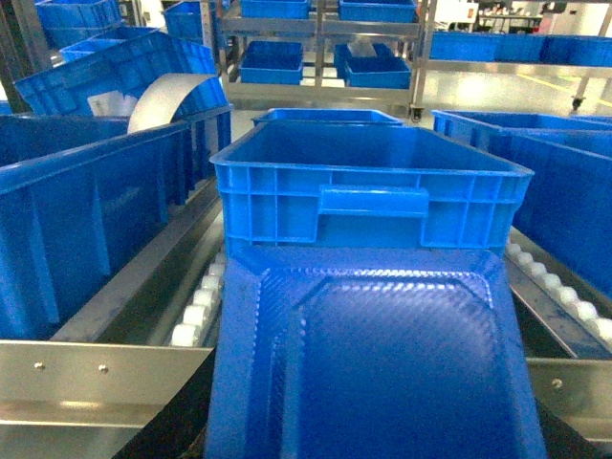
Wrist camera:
1. Could you tell me how far apart point <560, 349> and point <141, 184> really are? [m] Digits only.
0.545
2. What distance is point <62, 422> from the camera at? [m] Digits only.
0.361
3. Compare the depth of point <150, 91> and point <141, 184>; which is closer to the camera?
point <141, 184>
4. is point <561, 293> closer than 1 m to the camera
Yes.
5. Please compare point <560, 349> and point <171, 142> and say which is nearer to the camera.
point <560, 349>
